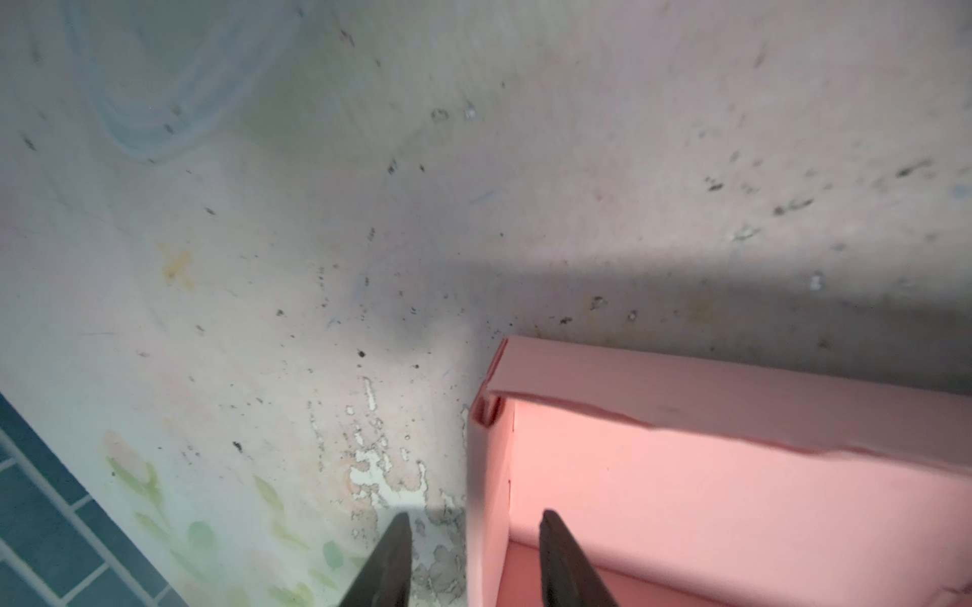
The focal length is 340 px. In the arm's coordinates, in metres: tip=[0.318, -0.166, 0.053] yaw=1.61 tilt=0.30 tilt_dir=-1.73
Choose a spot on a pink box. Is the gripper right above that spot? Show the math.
Pink box: at (740, 485)
Going straight down, the gripper lands at: (472, 522)
Offset right in the picture ≈ 0.081 m
Offset up in the picture ≈ -0.004 m
Picture right, in the arm's axes = (cos(yaw), sin(yaw)) = (cos(1.61), sin(1.61)) = (-0.039, 0.999)
Picture up, in the arm's axes = (-sin(yaw), cos(yaw)) = (-0.999, -0.039)
Move = offset right × picture right + offset up × picture up = 0.081 × (-0.039, 0.999) + (-0.004) × (-0.999, -0.039) = (0.001, 0.081) m
New position = tip + move = (0.318, -0.166) + (0.001, 0.081) = (0.319, -0.085) m
Distance to move = √(0.001² + 0.081²) = 0.081 m
Lined up (within 0.02 m)? 0.081 ≥ 0.02, so no
